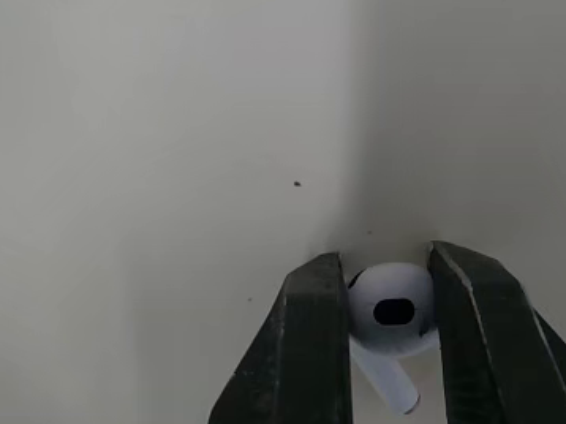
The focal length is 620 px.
the depth at the spot at x=373, y=11? In cm, please.
Answer:
approx. 8.6cm
Check: the spot at x=323, y=190 nearer than 20cm to camera?
Answer:
yes
Tell which is farther away: the spot at x=8, y=280 or the spot at x=422, y=18.
Answer:
the spot at x=8, y=280
How much distance lies between the spot at x=323, y=190 and the spot at x=481, y=140, point to point? In cm, please.
Answer:
approx. 2.5cm
In this picture, how far from the camera is the spot at x=380, y=141? In cm, please.
Answer:
approx. 9.3cm
Is the spot at x=56, y=152 more distant from the camera than 20cm?
Answer:
no
How long would a straight line from the spot at x=56, y=152 to the spot at x=422, y=18 be? In cm, please.
Answer:
approx. 5.8cm
What's the camera depth reading for the spot at x=481, y=140? In cm, please.
Answer:
approx. 9.2cm
